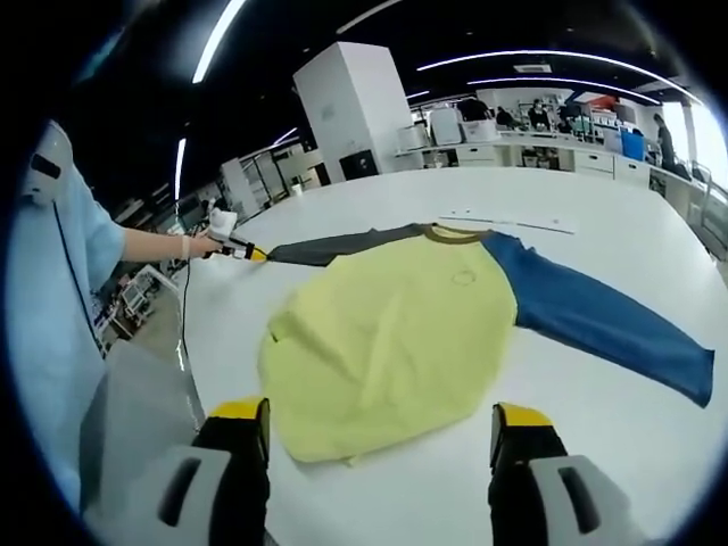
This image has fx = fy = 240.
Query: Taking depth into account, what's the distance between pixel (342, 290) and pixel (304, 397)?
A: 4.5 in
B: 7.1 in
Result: B
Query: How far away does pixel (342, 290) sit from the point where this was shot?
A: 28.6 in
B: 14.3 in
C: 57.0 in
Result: B
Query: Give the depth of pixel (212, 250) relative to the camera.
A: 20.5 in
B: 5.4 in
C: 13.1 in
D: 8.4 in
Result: A
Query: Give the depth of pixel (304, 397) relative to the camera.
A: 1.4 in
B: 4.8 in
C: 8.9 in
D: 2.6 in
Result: C
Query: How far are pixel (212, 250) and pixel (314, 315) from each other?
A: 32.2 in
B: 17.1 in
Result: B
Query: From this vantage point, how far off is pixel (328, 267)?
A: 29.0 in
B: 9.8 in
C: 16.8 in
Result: C
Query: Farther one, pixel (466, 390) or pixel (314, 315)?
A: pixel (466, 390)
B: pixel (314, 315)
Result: B
